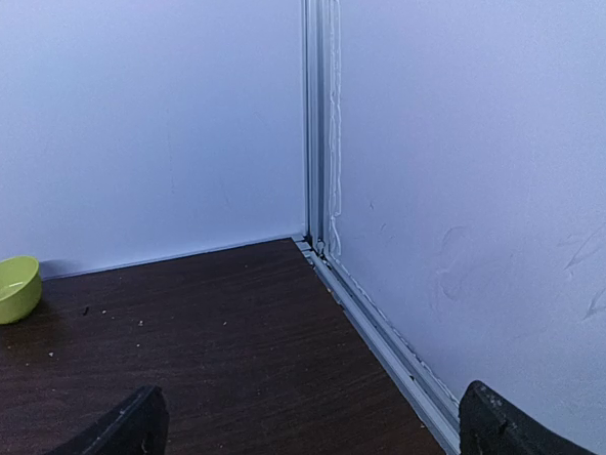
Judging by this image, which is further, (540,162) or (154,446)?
(540,162)

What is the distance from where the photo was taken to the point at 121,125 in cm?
40.3

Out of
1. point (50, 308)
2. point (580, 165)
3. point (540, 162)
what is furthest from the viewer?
point (50, 308)

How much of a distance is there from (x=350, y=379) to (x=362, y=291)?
7.08 inches

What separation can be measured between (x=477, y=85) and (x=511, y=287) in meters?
0.155

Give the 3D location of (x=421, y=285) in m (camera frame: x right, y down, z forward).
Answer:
(0.121, 0.060, 0.341)

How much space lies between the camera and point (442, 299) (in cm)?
30.8

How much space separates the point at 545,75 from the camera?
0.166 meters

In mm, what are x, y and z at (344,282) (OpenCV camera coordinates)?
(57, 75, 473)

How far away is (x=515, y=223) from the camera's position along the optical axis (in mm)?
216

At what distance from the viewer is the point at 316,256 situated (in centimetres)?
53.3

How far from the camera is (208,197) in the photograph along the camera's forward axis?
49.0 centimetres

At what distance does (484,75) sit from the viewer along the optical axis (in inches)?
8.51

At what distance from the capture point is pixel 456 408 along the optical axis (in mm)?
253

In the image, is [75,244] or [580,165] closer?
[580,165]

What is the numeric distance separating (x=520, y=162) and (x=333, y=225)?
1.097 feet

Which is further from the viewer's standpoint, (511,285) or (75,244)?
(75,244)

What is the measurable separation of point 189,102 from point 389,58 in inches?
10.28

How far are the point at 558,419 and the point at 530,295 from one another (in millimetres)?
97

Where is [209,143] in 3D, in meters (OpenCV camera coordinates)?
(-0.129, -0.115, 0.459)

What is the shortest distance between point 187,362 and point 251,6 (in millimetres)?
437

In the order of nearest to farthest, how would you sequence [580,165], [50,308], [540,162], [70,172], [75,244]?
[580,165] < [540,162] < [50,308] < [70,172] < [75,244]

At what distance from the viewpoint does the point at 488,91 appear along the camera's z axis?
0.217 meters
